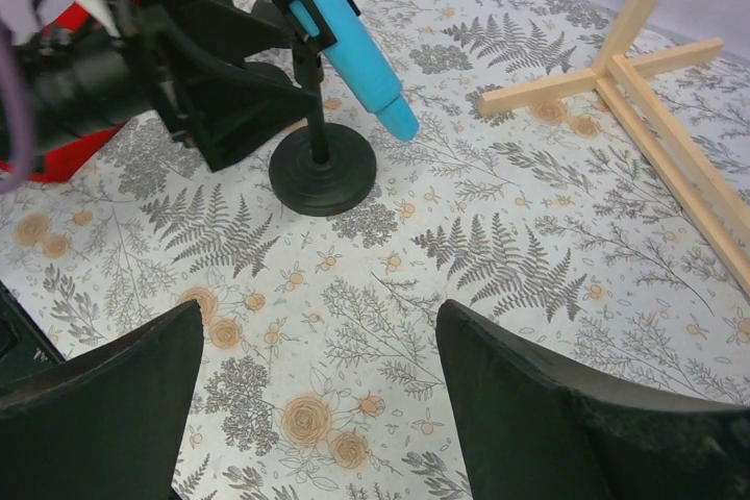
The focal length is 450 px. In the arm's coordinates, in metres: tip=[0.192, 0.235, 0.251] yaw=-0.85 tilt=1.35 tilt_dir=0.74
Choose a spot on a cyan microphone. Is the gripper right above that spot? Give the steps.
Cyan microphone: at (354, 56)
Where the gripper would land: (353, 416)
Offset right in the picture ≈ 0.017 m
Offset up in the picture ≈ 0.204 m
Picture right, in the arm's axes = (cos(yaw), sin(yaw)) = (cos(-0.85), sin(-0.85)) = (0.660, -0.751)
Picture up, in the arm's axes = (-sin(yaw), cos(yaw)) = (0.751, 0.660)
Move = offset right * picture right + offset up * picture up = 0.017 * (0.660, -0.751) + 0.204 * (0.751, 0.660) = (0.164, 0.122) m
New position = tip + move = (0.192, 0.235) + (0.164, 0.122) = (0.356, 0.357) m
Distance to move = sqrt(0.164^2 + 0.122^2) = 0.204 m
Lined up (within 0.02 m)? 0.204 >= 0.02, so no
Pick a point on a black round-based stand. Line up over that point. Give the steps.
Black round-based stand: at (324, 188)
Where the gripper would land: (353, 416)
Offset right in the picture ≈ -0.020 m
Offset up in the picture ≈ 0.212 m
Picture right, in the arm's axes = (cos(yaw), sin(yaw)) = (cos(-0.85), sin(-0.85)) = (0.660, -0.751)
Picture up, in the arm's axes = (-sin(yaw), cos(yaw)) = (0.751, 0.660)
Move = offset right * picture right + offset up * picture up = -0.020 * (0.660, -0.751) + 0.212 * (0.751, 0.660) = (0.146, 0.155) m
New position = tip + move = (0.192, 0.235) + (0.146, 0.155) = (0.338, 0.390) m
Distance to move = sqrt(0.146^2 + 0.155^2) = 0.213 m
Lined up already (within 0.02 m)? 0.213 >= 0.02, so no
